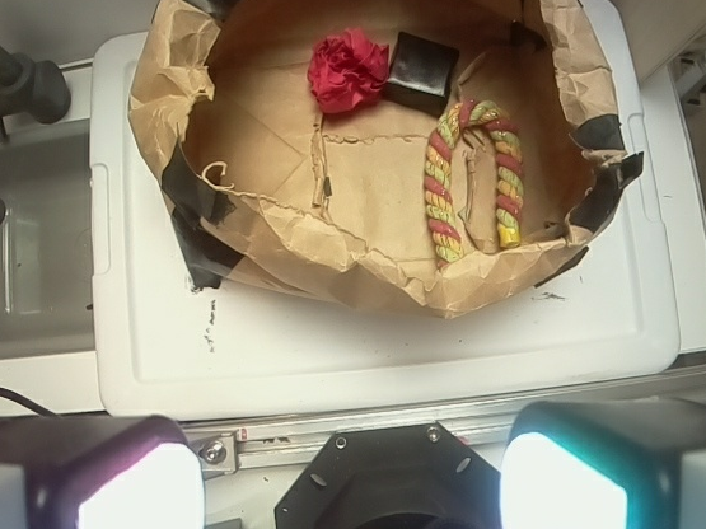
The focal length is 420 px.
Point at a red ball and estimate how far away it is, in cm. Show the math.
Pixel: (347, 73)
Opposite edges: (311, 83), (388, 57)
Size in the image = √((388 - 311)² + (83 - 57)²) = 81 px
True size ≈ 5.6 cm
Distance from the camera = focal length · true size / size in the image = 420 · 5.6 / 81 = 29.0 cm
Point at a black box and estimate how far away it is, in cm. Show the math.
Pixel: (422, 73)
Opposite edges: (411, 109), (429, 41)
Size in the image = √((429 - 411)² + (109 - 41)²) = 70 px
True size ≈ 4.7 cm
Distance from the camera = focal length · true size / size in the image = 420 · 4.7 / 70 = 28.2 cm
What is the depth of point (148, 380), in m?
0.298
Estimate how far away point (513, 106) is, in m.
0.296
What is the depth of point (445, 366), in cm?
29.0
